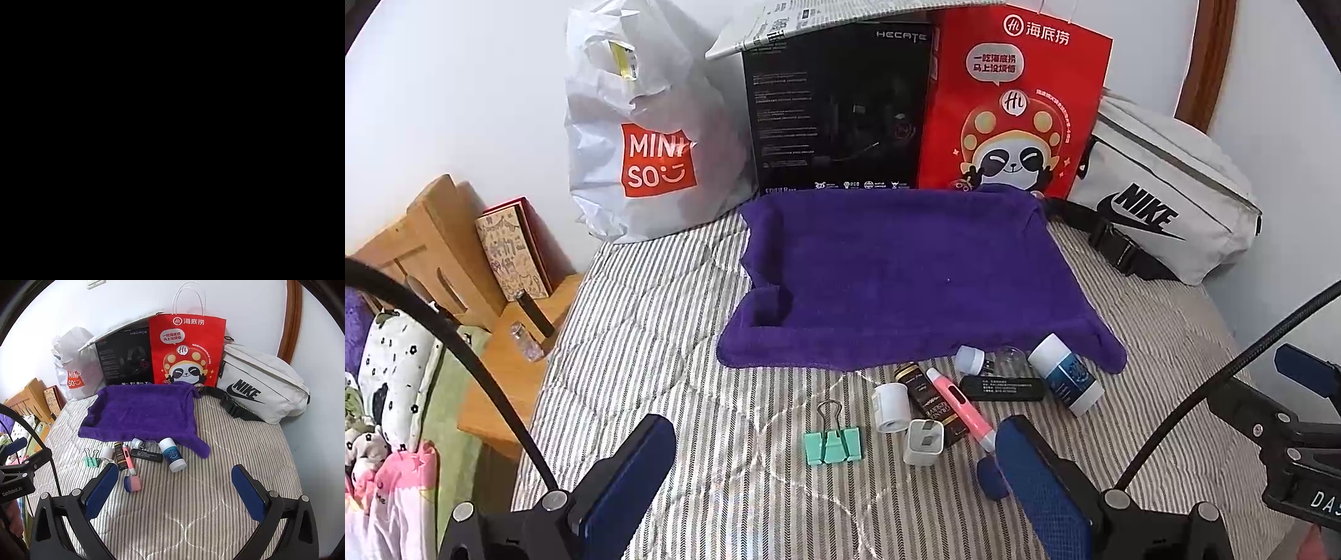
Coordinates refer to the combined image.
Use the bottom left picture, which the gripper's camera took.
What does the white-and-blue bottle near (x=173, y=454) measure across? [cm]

Maybe 3.4cm.

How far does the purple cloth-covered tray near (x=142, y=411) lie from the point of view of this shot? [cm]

It's about 40.3cm away.

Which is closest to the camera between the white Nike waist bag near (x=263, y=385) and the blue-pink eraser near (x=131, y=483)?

The blue-pink eraser is closer.

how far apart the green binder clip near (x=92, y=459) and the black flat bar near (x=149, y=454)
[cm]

It's about 15.3cm.

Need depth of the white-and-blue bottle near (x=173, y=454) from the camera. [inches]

10.9in or so.

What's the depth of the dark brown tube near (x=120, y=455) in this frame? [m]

Close to 0.302m.

